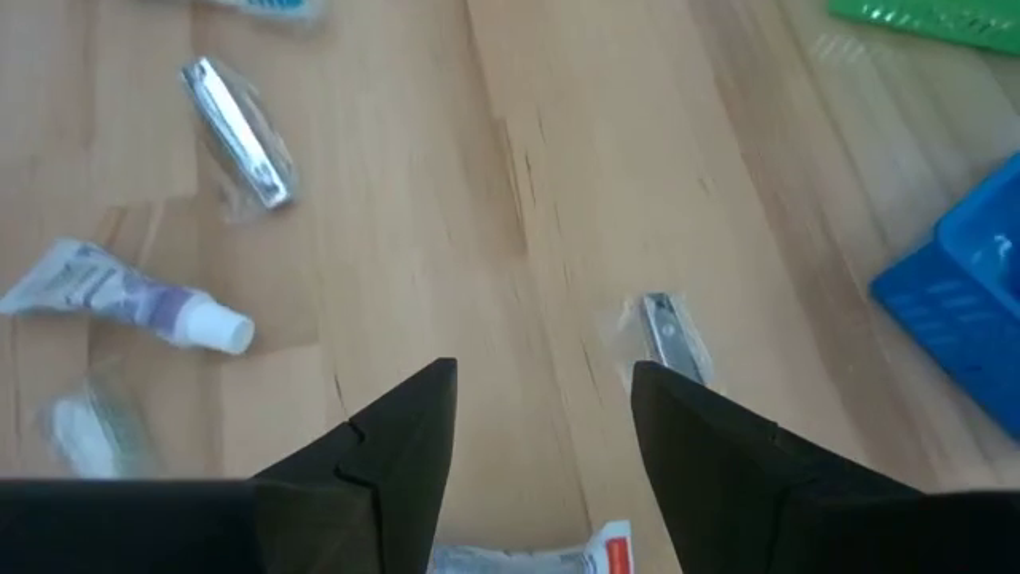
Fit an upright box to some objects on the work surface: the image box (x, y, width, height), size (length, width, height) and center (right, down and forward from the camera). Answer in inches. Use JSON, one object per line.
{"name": "clear plastic packet", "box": [180, 57, 118, 166], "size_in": [3.0, 1.4, 0.6], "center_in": [-4.8, -2.6, 9.0]}

